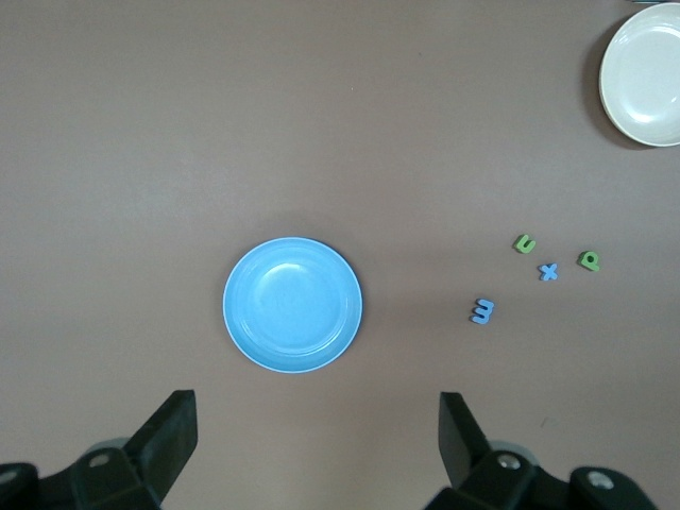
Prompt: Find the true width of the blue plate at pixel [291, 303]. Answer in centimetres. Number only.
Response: 19.8

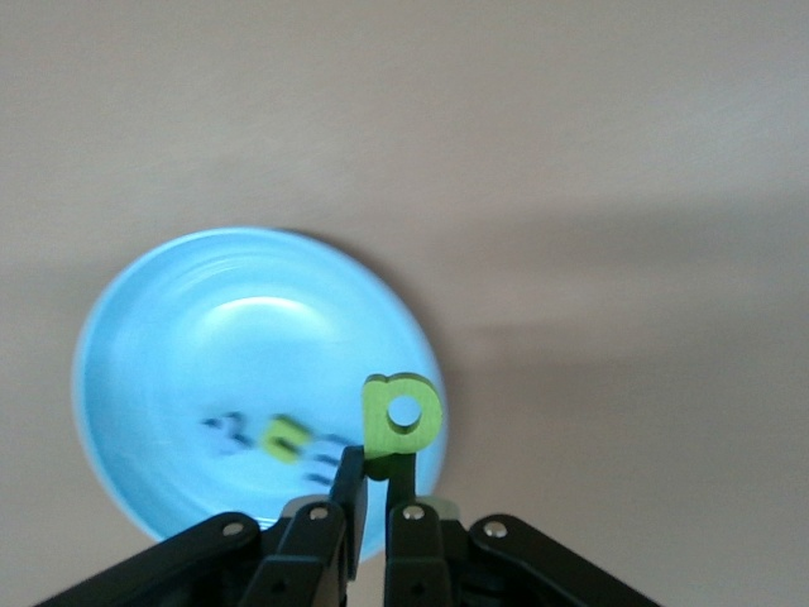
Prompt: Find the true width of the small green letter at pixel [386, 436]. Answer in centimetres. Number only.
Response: 2.4

